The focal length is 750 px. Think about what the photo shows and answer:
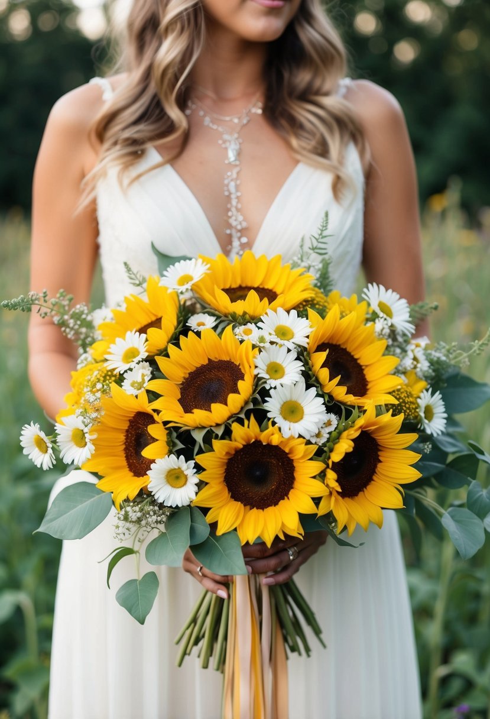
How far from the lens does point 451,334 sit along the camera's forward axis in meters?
3.67

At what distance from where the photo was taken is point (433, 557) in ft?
10.7

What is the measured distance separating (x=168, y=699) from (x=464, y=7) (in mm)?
17665

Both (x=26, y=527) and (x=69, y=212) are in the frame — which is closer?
(x=69, y=212)

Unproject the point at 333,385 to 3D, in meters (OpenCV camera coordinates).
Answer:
(0.16, 0.05, 1.36)

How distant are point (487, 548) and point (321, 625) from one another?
1.44 m

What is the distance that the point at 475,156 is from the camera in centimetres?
1527

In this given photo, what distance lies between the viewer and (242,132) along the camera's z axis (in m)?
2.28

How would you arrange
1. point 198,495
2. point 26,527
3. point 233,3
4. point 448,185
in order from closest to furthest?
1. point 198,495
2. point 233,3
3. point 26,527
4. point 448,185

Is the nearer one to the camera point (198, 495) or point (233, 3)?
point (198, 495)

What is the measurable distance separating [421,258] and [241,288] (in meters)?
0.89

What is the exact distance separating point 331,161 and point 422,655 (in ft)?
6.55

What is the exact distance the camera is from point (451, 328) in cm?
392

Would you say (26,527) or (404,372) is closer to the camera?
(404,372)

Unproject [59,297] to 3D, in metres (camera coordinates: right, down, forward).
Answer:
(-0.43, -0.14, 1.74)

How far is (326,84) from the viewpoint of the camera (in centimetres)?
231

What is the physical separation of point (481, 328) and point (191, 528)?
2.90 m

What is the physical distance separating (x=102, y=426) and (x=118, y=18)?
1539 millimetres

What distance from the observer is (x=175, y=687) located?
1.89 metres

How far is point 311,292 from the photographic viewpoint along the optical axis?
1502 millimetres

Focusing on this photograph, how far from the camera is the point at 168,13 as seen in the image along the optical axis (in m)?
2.16

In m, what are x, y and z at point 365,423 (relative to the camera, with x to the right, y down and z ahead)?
(0.21, 0.11, 1.34)

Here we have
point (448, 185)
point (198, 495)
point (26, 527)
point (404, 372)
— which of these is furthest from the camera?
point (448, 185)
